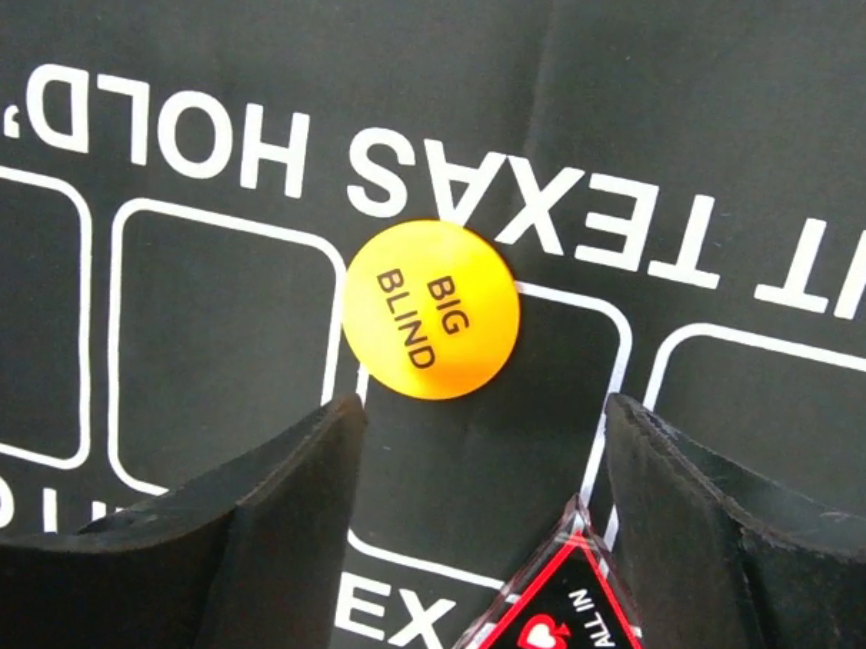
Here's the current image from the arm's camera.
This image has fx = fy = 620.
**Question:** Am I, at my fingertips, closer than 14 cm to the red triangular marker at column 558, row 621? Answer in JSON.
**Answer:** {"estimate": true}

